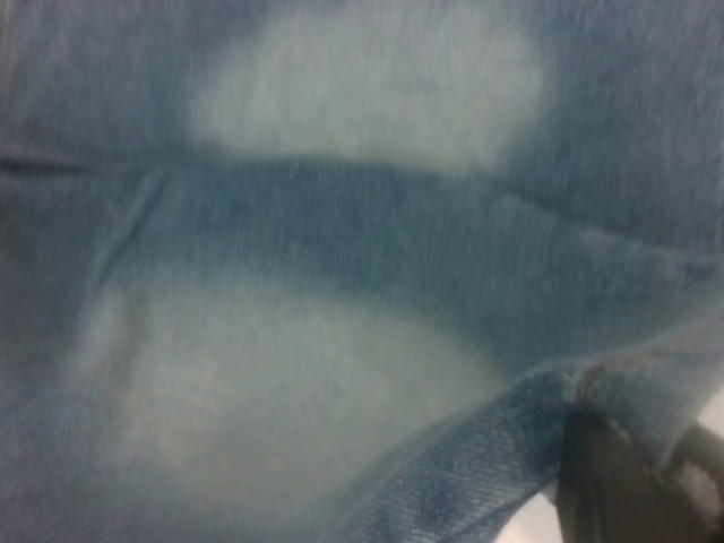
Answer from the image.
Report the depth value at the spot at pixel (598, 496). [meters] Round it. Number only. 0.10
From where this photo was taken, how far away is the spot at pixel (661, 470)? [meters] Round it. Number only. 0.12
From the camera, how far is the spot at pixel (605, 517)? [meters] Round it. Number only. 0.09
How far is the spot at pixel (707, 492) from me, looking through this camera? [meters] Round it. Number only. 0.11
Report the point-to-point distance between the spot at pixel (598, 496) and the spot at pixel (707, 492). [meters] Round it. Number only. 0.02
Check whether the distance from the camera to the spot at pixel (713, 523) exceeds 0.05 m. yes
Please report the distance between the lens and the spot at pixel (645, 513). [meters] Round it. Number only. 0.09
